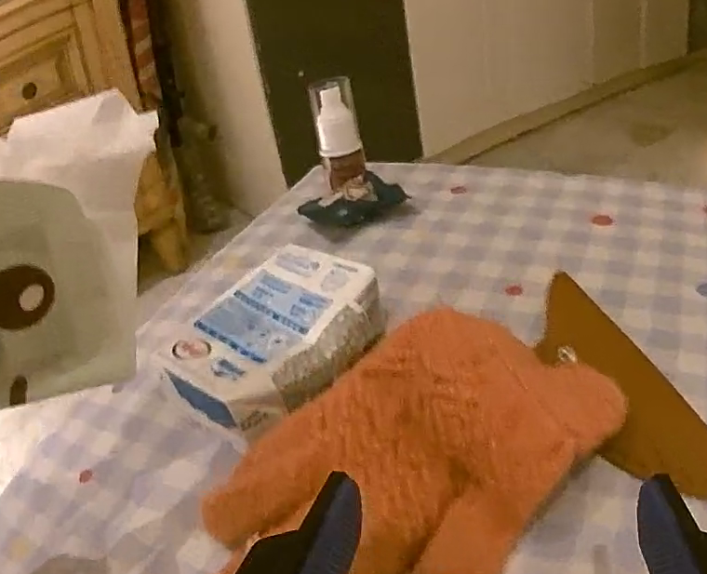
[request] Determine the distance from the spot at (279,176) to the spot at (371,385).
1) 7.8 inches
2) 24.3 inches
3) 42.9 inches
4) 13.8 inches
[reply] 3) 42.9 inches
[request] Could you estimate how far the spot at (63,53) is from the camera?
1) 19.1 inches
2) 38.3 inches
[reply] 2) 38.3 inches
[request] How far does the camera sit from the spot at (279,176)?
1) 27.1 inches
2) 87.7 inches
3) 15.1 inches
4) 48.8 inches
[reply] 4) 48.8 inches
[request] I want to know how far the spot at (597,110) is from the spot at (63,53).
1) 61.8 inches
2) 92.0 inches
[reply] 1) 61.8 inches
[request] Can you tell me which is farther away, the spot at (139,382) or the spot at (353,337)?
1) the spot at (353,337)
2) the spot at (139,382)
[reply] 2) the spot at (139,382)
